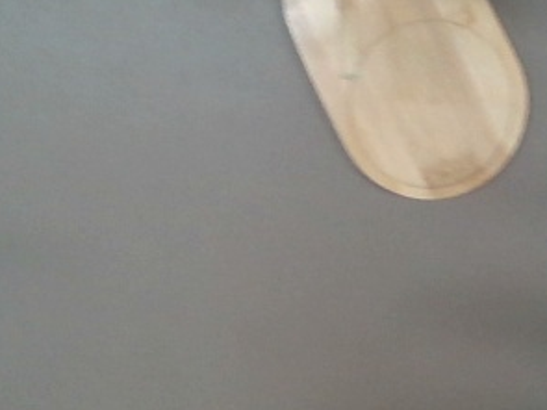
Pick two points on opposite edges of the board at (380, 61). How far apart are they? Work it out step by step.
True size ≈ 13.7 cm
Edge pixels: (318, 93), (490, 7)
Size in the image = sqrt((490 - 318)^2 + (93 - 7)^2) = 192 px
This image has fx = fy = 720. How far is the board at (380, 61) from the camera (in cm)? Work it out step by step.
Depth = focal length * true size / size in the image = 720 * 13.7 / 192 = 51.4 cm
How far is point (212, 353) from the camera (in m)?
0.572
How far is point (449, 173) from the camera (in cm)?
53.0
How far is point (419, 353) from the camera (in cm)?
56.8
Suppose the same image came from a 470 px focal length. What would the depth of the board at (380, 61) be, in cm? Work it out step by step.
Depth = focal length * true size / size in the image = 470 * 13.7 / 192 = 33.5 cm
